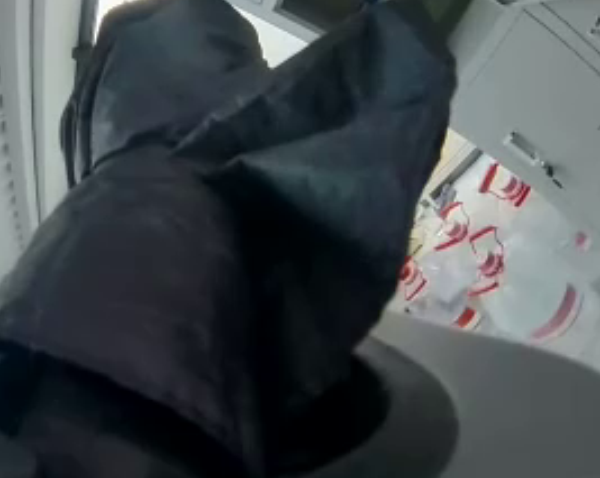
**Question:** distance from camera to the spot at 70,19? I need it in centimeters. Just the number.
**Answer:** 132.1

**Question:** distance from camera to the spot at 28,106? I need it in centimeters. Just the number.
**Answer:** 157.9

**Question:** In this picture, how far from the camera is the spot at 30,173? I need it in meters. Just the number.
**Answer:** 2.089

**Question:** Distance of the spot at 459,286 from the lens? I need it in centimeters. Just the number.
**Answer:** 143.5

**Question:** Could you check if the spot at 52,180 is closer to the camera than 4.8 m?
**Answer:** Yes.

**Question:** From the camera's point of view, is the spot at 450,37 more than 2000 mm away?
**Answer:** No.

